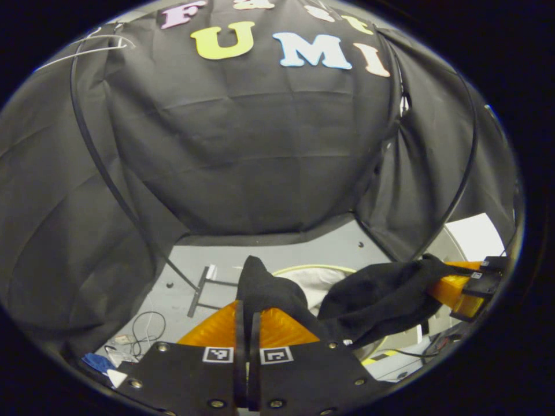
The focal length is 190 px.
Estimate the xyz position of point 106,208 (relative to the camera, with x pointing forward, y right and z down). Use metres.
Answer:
(0.589, -0.786, -0.002)

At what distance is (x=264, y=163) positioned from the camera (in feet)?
2.745

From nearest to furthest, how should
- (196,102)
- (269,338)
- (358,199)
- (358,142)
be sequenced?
(269,338), (196,102), (358,142), (358,199)

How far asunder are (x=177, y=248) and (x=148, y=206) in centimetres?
39.9

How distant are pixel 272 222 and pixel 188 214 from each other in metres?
0.507

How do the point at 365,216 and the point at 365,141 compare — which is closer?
the point at 365,141

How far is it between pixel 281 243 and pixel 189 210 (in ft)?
1.945

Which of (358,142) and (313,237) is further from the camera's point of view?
(313,237)

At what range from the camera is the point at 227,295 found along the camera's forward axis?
850mm

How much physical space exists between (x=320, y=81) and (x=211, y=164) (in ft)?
2.175

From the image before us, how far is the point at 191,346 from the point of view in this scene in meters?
0.060

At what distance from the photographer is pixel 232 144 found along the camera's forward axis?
2.444ft

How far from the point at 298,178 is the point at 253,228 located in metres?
0.459

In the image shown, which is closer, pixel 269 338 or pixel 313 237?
pixel 269 338

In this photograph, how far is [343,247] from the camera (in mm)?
1113

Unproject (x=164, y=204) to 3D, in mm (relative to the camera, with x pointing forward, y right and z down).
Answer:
(905, -635, -26)

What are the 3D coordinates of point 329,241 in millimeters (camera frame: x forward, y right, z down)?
(1145, 343, 239)

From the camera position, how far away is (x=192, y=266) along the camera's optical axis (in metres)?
0.978

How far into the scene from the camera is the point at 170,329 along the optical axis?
641 mm

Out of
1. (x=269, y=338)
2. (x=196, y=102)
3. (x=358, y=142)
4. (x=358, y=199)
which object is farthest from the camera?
(x=358, y=199)

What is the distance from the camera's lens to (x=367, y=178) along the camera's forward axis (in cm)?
101.4

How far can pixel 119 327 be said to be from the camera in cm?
52.2

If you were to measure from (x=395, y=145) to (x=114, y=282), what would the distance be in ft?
5.860
